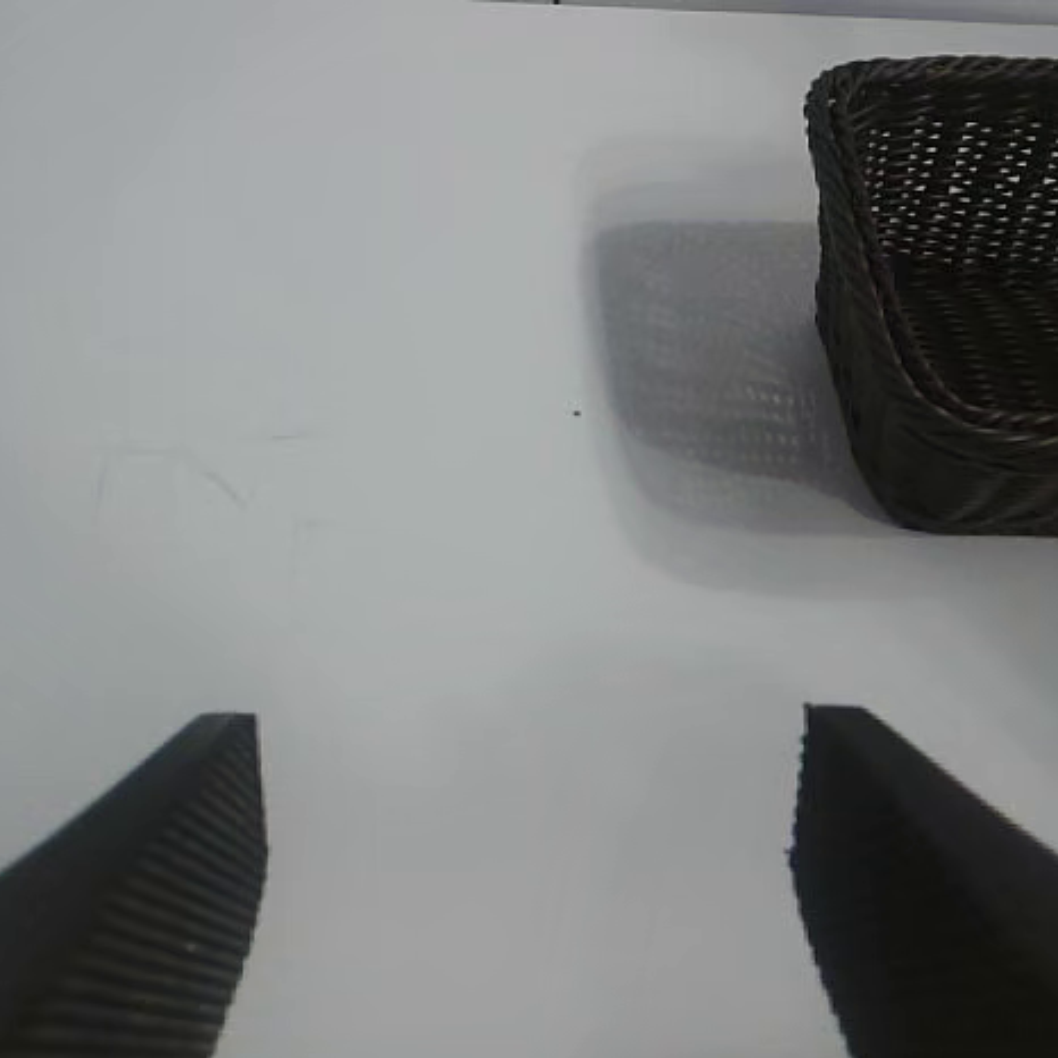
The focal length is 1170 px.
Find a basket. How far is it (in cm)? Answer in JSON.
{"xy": [1038, 434], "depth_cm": 35.6}
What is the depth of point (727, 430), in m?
0.473
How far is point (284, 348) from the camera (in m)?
0.484
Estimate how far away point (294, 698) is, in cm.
38.6
